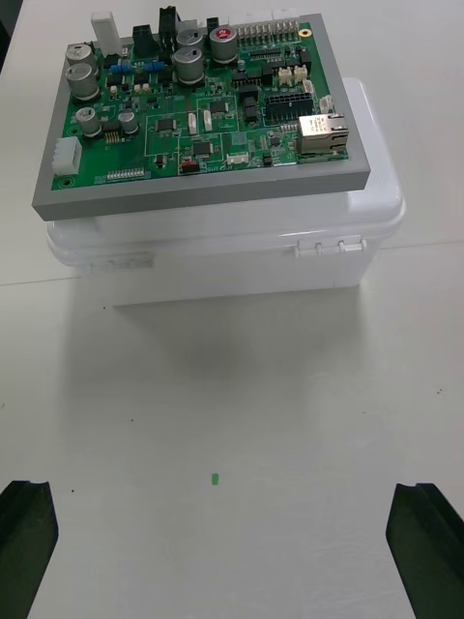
Q: how wide would u say the small white connector block at (67, 158) is
Measure in millimeters. Leave out the unit.
A: 15
